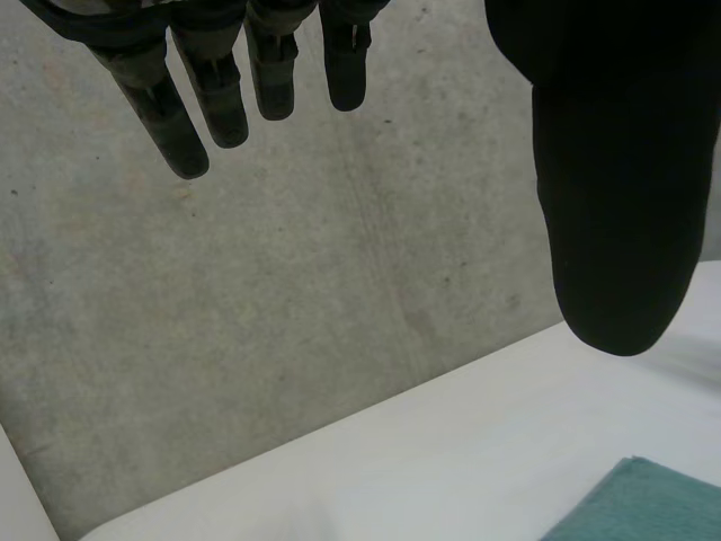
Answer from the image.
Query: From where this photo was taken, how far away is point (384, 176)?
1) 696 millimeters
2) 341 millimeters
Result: 1) 696 millimeters
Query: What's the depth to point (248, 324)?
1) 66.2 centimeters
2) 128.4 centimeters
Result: 1) 66.2 centimeters
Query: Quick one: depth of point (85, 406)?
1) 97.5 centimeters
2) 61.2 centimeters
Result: 2) 61.2 centimeters
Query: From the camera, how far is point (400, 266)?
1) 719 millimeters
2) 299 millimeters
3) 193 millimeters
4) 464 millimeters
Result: 1) 719 millimeters
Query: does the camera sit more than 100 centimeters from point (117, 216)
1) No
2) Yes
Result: 1) No
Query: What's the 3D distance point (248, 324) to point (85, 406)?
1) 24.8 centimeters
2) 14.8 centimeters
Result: 1) 24.8 centimeters
